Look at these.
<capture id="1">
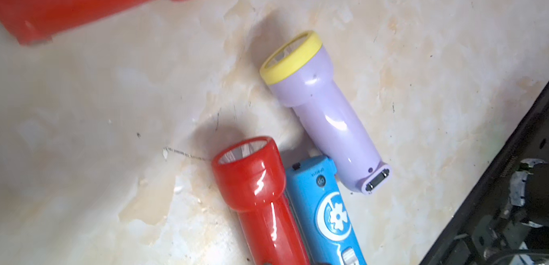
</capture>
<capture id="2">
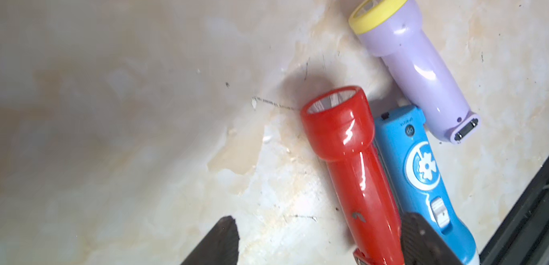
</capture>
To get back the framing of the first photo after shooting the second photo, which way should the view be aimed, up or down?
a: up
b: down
a
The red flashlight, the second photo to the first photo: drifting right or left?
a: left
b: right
a
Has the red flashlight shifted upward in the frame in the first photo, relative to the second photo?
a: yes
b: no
b
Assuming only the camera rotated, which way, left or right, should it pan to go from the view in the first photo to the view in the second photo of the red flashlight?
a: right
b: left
b
